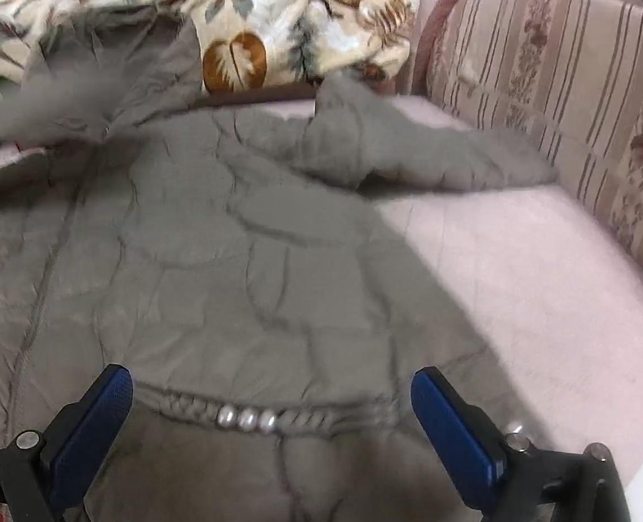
### depth of the large olive quilted hooded jacket at pixel (x=221, y=264)
In mm, please.
Close to 217 mm.

### depth from camera for the leaf-print blanket at pixel (x=277, y=19)
In mm, please.
Estimated at 486 mm.

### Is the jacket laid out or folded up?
The jacket is laid out, with a sleeve stretched to the side.

### What distance separates the pink quilted bed at pixel (x=526, y=274) from the camera (mm)?
It's about 279 mm away.

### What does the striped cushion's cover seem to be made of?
Woven fabric

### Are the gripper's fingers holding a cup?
No, there is no cup between the gripper's fingers.

